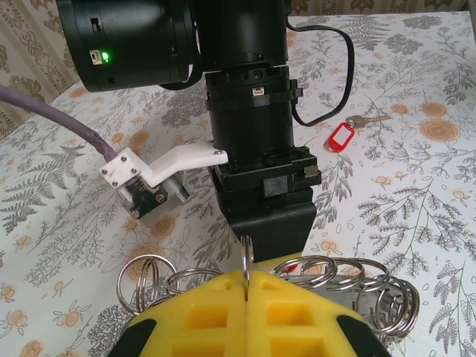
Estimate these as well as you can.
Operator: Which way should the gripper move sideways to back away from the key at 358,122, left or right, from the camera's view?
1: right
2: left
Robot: 2: left
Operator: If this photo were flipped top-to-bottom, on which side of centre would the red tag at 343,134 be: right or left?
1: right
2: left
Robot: 1: right
